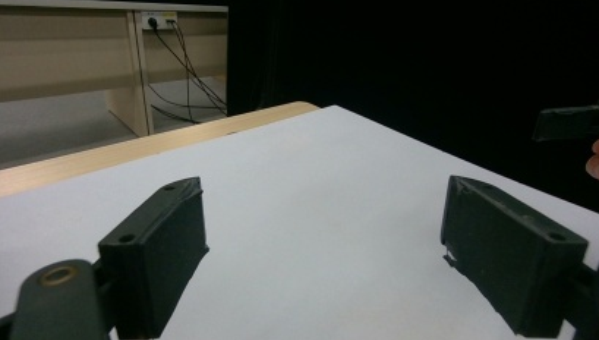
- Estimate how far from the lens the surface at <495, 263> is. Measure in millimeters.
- Around 69 mm
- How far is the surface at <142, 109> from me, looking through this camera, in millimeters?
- Around 1703 mm
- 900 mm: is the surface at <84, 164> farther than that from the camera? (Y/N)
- N
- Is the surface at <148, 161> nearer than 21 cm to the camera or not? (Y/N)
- N
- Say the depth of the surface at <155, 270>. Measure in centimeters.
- Around 6.1 cm
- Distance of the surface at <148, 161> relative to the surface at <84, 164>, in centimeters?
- Around 9.5 cm
